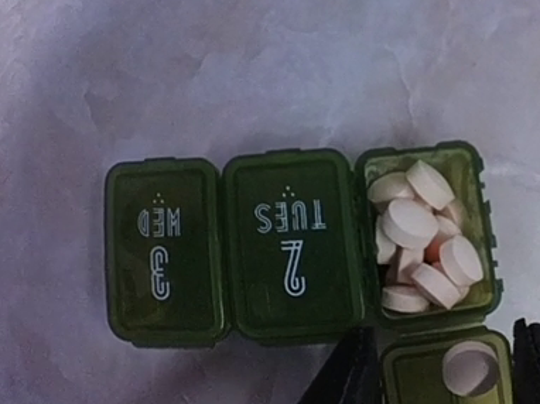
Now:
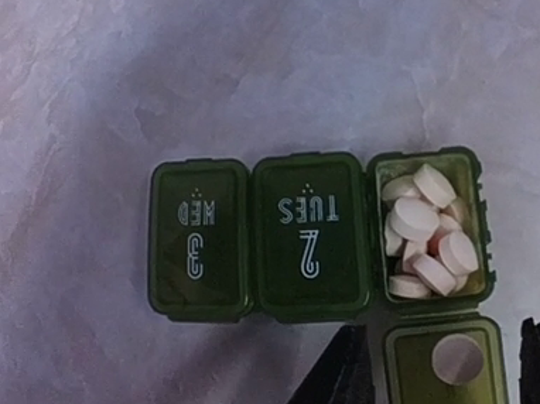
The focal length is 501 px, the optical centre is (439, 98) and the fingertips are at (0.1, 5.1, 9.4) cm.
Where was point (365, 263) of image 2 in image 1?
[357, 277]
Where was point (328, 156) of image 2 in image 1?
[310, 153]
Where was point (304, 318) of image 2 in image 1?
[290, 341]
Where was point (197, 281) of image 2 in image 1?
[163, 303]
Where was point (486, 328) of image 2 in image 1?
[495, 342]
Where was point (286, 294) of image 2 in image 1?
[268, 315]
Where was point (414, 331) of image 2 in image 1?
[415, 349]
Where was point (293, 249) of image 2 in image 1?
[274, 263]
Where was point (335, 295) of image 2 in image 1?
[325, 315]
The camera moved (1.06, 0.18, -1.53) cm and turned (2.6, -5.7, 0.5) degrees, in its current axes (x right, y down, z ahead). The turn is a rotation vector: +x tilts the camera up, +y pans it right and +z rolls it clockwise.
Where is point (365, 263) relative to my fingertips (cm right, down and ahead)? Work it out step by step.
Same point in image 1: (357, 277)
Lens distortion: large, but it has little effect on this depth
Without the rotation = (357, 277) rotated by (-2.6, 5.7, -0.5) degrees = (408, 301)
Shift in x = 408 - 365 = 43 px
Pixels from centre = 408 - 439 = -31 px
Depth = (focal length * move right - pixels from centre * move ahead) / shift = (501 * 1.06 - (-31) * (-1.53)) / 43 = (531.06 - 47.43) / 43 = 483.63 / 43 = 11.2 cm
Right of the camera ~ -1.8 cm
Down from the camera ~ 3.9 cm
Offset = (right, down, depth) - fingertips = (-1.8, 3.9, 11.2) - (0.1, 5.1, 9.4) = (-1.9, -1.2, 1.8) cm
Between the fingers? no
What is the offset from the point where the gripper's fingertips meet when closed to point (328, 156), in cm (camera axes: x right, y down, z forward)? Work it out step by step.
Same point in image 1: (310, 153)
Lens distortion: small
Without the rotation = (310, 153) rotated by (-2.6, 5.7, -0.5) degrees = (362, 176)
Shift in x = 362 - 328 = 34 px
Pixels from centre = 362 - 439 = -77 px
Depth = (focal length * move right - pixels from centre * move ahead) / shift = (501 * 1.06 - (-77) * (-1.53)) / 34 = (531.06 - 117.81) / 34 = 413.25 / 34 = 12.2 cm
Right of the camera = (x - centre x) * depth / focal length = (328 - 439) * 12.2 / 501 = -2.7 cm
Down from the camera = (y - centre y) * depth / focal length = (156 - 98) * 12.2 / 501 = 1.4 cm
Offset = (right, down, depth) - fingertips = (-2.7, 1.4, 12.2) - (0.1, 5.1, 9.4) = (-2.8, -3.7, 2.8) cm
Between the fingers? no
